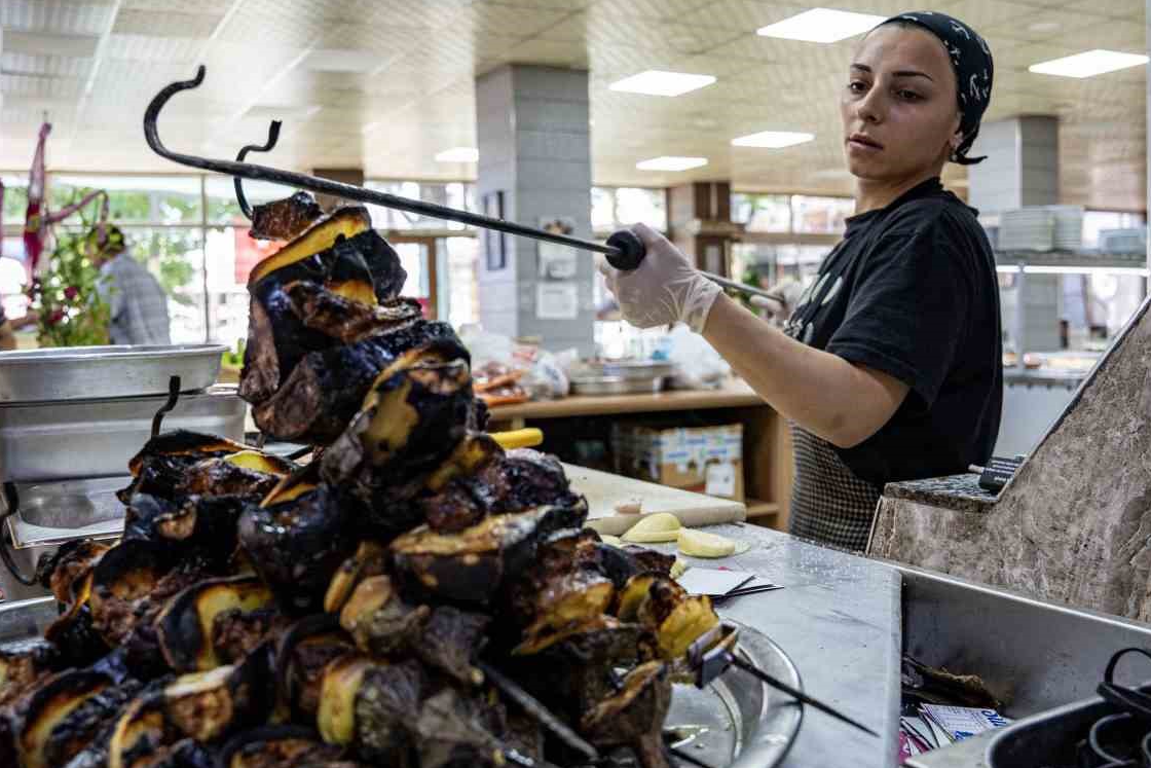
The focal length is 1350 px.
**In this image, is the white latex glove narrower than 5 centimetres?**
no

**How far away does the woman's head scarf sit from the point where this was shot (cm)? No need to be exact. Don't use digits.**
one hundred fifty centimetres

